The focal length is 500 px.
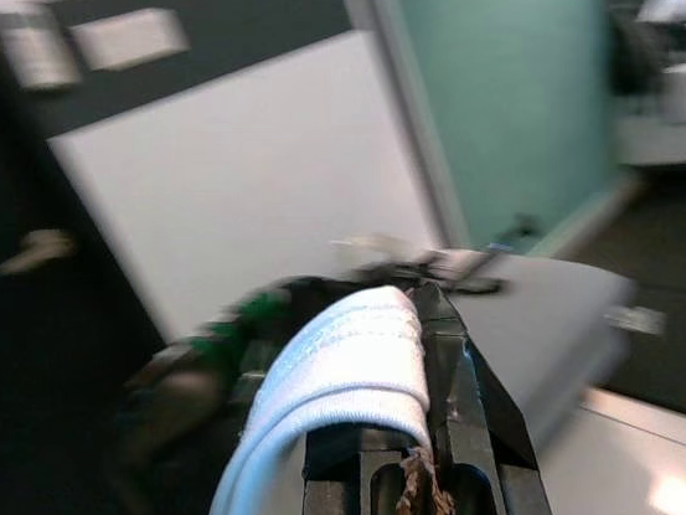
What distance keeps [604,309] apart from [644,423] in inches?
11.49

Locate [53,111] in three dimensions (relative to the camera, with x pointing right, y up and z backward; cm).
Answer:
(-51.4, 26.1, -88.4)

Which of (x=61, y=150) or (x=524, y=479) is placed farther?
(x=61, y=150)

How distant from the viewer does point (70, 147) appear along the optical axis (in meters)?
0.90

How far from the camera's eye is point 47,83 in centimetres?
87.4

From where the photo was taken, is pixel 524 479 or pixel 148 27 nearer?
pixel 524 479

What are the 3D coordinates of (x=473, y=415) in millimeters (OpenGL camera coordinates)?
(18, -21, -68)

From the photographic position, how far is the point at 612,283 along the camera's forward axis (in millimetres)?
1008

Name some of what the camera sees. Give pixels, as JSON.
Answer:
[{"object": "white ribbed band", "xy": [352, 353]}]

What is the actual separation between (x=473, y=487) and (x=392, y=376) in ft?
0.06

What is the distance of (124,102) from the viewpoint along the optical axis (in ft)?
3.06

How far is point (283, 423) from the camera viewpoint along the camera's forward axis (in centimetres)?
7.4

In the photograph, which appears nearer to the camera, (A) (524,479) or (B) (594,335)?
(A) (524,479)

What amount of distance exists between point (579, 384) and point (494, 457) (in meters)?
1.05

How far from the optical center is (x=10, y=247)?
94.6cm

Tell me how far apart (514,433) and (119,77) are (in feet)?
3.38

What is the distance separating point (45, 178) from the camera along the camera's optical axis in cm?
92.7

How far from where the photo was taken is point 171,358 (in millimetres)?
701
